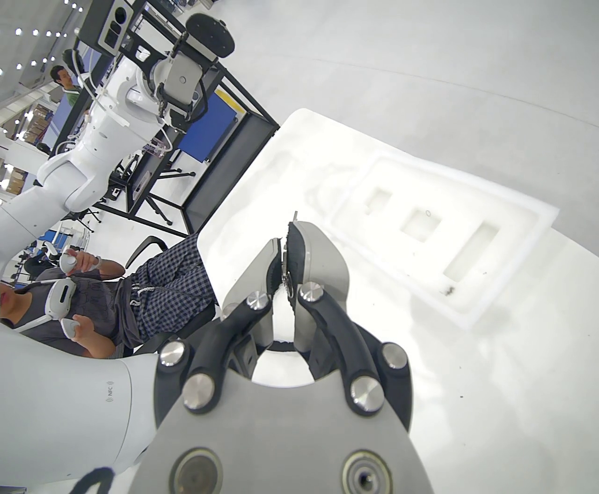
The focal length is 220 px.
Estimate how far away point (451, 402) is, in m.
0.297
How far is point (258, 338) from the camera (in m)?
0.082
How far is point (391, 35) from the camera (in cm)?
138.4
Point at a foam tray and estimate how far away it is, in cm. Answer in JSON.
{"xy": [473, 243], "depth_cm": 31.8}
